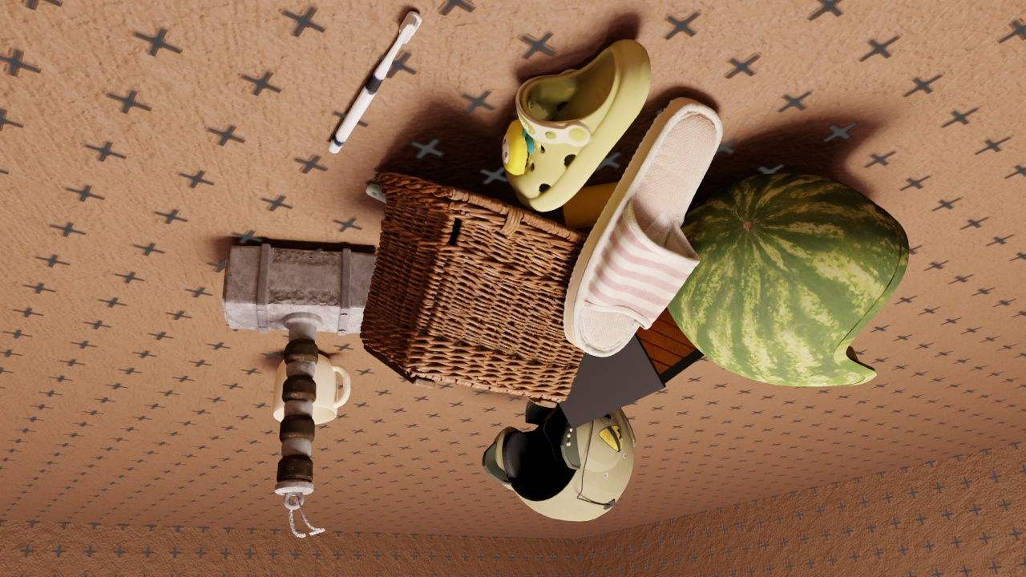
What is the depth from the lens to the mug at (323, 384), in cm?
115.7
